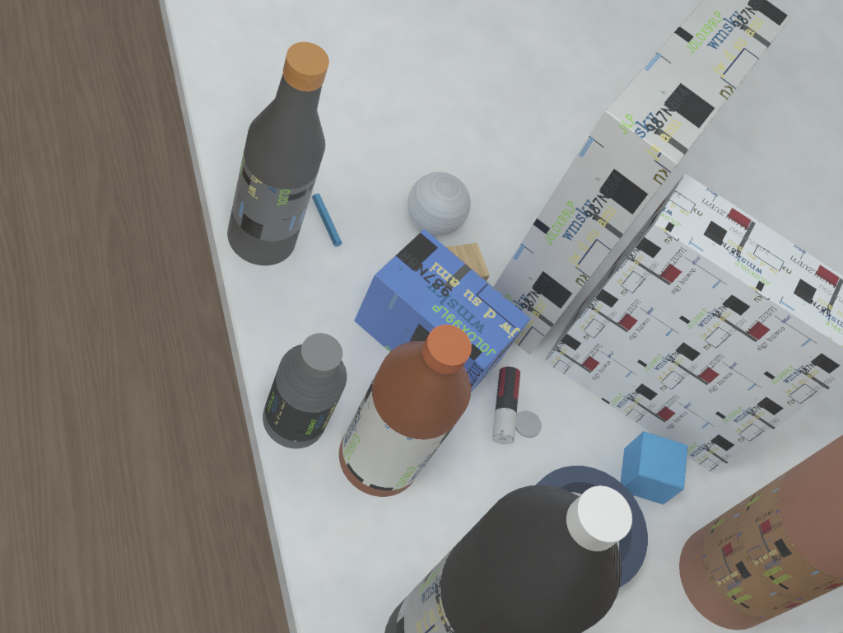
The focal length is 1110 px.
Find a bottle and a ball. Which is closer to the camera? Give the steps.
Bottle: pixel (281, 162), depth ≈ 82.9 cm
Ball: pixel (439, 203), depth ≈ 96.8 cm
Comparison: 82.9 < 96.8
Closer: bottle
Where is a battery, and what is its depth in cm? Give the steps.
Location: (506, 405)
Edges: (502, 444), (510, 366)
Span in the image = √((510 − 502)² + (444 − 366)²) = 78 px
Real span ≈ 6.8 cm
Distance from the camera = focal length × real span ÷ span in the image = 1110 × 6.8 ÷ 78 = 96.8 cm
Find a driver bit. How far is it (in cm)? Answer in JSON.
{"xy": [327, 220], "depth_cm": 98.1}
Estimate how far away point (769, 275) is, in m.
0.80
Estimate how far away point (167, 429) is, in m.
1.68
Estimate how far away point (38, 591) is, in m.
1.52
